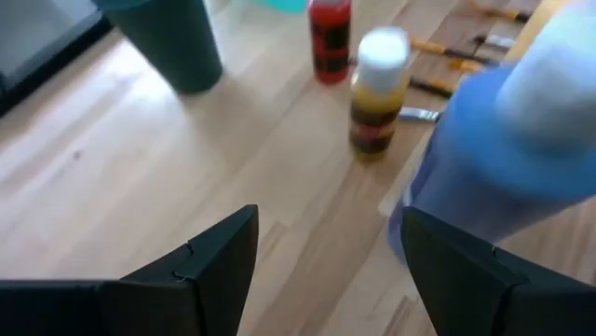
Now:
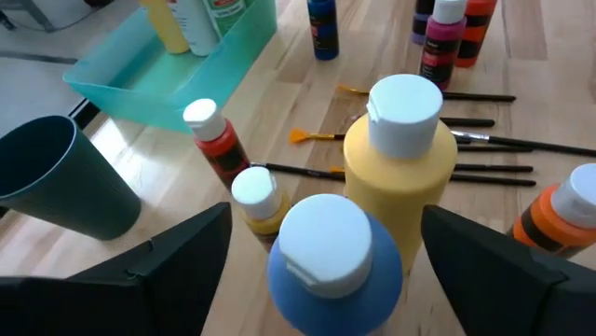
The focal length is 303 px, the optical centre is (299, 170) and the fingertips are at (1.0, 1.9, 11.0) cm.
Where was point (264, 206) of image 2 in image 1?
[386, 78]
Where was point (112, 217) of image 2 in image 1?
[194, 68]
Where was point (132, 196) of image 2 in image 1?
[217, 57]
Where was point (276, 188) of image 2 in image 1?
[407, 58]
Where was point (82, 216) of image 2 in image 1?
[170, 55]
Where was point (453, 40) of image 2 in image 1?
out of view
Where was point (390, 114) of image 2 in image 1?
out of view
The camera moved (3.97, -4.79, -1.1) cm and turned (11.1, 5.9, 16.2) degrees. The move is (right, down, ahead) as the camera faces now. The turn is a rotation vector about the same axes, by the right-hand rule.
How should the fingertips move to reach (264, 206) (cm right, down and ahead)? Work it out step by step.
Same point in image 1: (386, 78)
Lens distortion: small
With the camera's turn undone = (386, 78) rotated by (-11.1, -5.9, -16.2) degrees = (331, 125)
Shift in y = 125 - 206 = -81 px
Pixels from centre = 125 - 170 = -45 px
Depth = (focal length · move down - pixels from centre · move ahead) / shift = (303 · (-4.79) - (-45) · (-1.1)) / (-81) = (-1451.37 - 49.5) / (-81) = -1500.87 / (-81) = 18.5 cm
Right of the camera = (x - centre x) · depth / focal length = (264 - 299) · 18.5 / 303 = -2.1 cm
Down from the camera = (y - centre y) · depth / focal length = (206 - 170) · 18.5 / 303 = 2.2 cm
From the fingertips = (right, down, depth) - fingertips = (-2.1, 2.2, 18.5) - (1.0, 1.9, 11.0) = (-3.1, 0.3, 7.5) cm
Between the fingers? no
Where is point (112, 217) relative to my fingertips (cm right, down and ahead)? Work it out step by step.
Same point in image 1: (194, 68)
Lens distortion: small
With the camera's turn undone = (194, 68) rotated by (-11.1, -5.9, -16.2) degrees = (146, 164)
Shift in y = 164 - 217 = -53 px
Pixels from centre = 164 - 170 = -6 px
Depth = (focal length · move down - pixels from centre · move ahead) / shift = (303 · (-4.79) - (-6) · (-1.1)) / (-53) = (-1451.37 - 6.6) / (-53) = -1457.97 / (-53) = 27.5 cm
Right of the camera ≈ -17.2 cm
Down from the camera ≈ 4.3 cm
From the fingertips = (right, down, depth) - fingertips = (-17.2, 4.3, 27.5) - (1.0, 1.9, 11.0) = (-18.2, 2.4, 16.5) cm
Between the fingers? no
